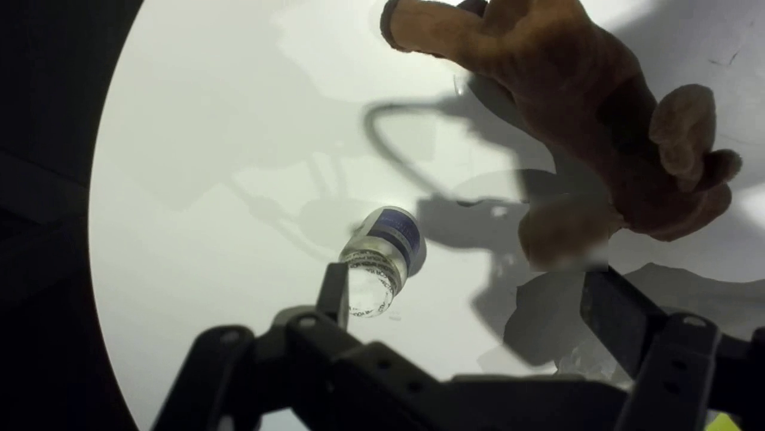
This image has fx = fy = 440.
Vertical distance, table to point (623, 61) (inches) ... 2
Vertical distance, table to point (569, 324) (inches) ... 0
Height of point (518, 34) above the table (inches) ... 4
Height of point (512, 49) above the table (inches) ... 4
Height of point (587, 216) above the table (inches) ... 2
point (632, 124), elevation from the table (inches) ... 2
